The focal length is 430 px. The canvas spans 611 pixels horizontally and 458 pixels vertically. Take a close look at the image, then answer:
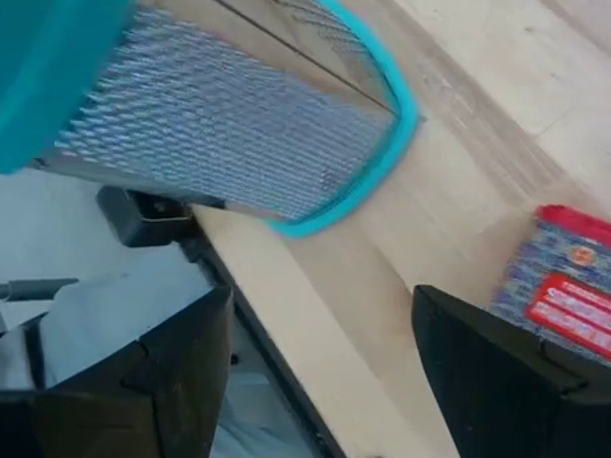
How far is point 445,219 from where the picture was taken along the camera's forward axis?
0.759 ft

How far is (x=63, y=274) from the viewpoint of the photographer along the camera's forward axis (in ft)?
4.634

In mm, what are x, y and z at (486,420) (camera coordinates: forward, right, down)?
(77, 31, 33)

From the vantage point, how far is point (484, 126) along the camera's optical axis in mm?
223

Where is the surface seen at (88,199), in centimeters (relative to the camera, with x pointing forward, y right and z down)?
(135.9, -71.2, -9.5)

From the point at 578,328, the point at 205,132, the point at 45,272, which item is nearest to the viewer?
the point at 205,132

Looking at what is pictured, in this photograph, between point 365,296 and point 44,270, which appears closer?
point 365,296

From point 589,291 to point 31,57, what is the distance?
0.185m

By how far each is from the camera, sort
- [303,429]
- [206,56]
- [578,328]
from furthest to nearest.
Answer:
[303,429] > [578,328] > [206,56]

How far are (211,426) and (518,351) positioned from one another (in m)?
0.059

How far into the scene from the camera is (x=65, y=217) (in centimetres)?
140.7

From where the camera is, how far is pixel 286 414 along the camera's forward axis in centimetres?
27.2

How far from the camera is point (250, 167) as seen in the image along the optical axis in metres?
0.171

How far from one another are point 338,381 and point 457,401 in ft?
0.591

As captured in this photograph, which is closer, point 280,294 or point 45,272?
point 280,294

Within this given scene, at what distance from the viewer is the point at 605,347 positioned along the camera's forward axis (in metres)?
0.159

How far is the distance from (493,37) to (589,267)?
0.126 m

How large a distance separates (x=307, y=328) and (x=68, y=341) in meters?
0.499

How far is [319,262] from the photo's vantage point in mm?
261

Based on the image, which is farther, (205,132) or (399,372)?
(399,372)

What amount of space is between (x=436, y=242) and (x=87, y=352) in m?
0.545

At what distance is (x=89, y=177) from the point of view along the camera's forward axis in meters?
0.129

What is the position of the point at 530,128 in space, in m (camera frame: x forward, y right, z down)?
(0.215, 0.109, -0.049)
